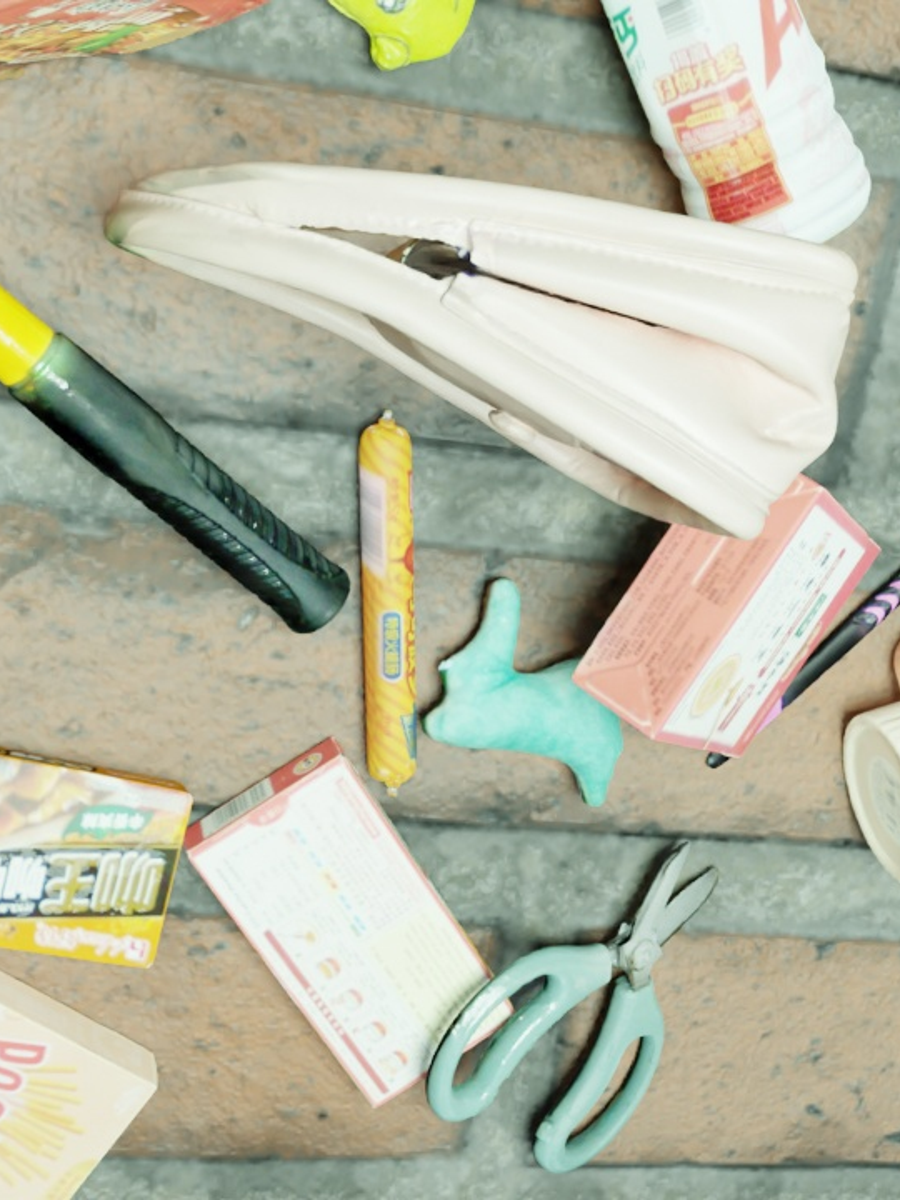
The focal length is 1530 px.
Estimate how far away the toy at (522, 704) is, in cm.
64.5
